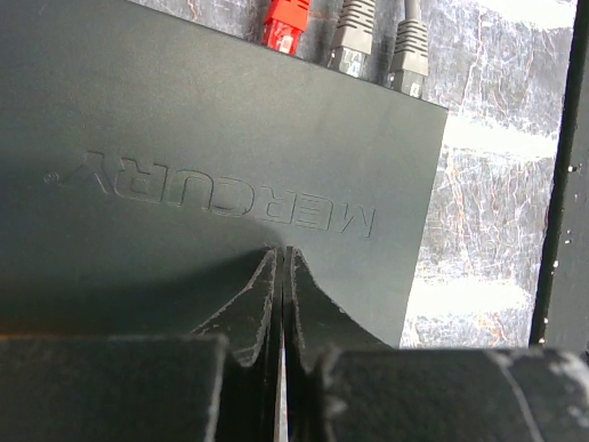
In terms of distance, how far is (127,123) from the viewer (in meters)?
0.13

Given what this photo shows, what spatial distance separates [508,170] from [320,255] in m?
0.13

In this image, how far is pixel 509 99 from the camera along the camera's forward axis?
0.22 m

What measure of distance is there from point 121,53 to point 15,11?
2.7cm

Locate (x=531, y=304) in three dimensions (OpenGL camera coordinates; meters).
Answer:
(0.131, -0.046, -0.249)

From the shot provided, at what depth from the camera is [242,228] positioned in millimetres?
148

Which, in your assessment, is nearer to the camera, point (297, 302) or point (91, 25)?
point (297, 302)

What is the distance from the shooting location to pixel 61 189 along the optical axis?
124 millimetres

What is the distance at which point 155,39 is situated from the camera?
0.13m

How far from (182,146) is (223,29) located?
0.177 ft

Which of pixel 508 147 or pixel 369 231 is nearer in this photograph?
pixel 369 231

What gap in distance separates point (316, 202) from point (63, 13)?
95 millimetres

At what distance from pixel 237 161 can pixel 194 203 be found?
19 millimetres

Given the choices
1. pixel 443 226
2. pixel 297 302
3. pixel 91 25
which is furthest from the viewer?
pixel 443 226

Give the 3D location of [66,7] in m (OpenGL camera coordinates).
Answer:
(-0.062, 0.058, -0.118)

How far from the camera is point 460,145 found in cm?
21.3

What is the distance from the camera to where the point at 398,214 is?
6.78 inches

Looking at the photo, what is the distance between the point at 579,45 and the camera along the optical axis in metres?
0.24

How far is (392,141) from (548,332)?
17.0 centimetres

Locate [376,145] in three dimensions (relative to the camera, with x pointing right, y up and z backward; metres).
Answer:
(0.030, 0.028, -0.164)

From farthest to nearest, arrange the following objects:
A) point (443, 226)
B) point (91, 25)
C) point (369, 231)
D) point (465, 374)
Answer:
point (443, 226) > point (369, 231) > point (91, 25) > point (465, 374)

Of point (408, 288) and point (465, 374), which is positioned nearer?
point (465, 374)

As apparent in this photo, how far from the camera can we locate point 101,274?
0.13 metres
